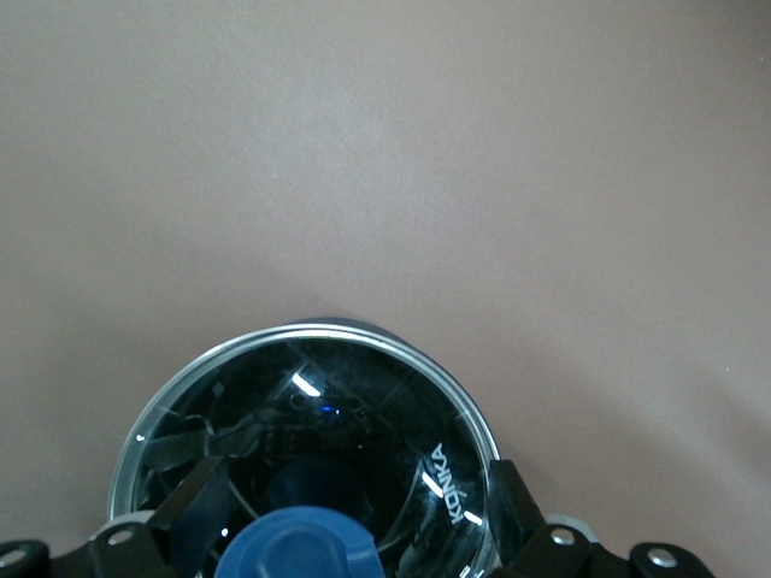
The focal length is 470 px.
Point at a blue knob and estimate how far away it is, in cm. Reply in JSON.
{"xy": [301, 549], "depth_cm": 16.4}
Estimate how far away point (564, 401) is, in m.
0.300
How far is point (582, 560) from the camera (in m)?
0.098
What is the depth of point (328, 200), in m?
0.281
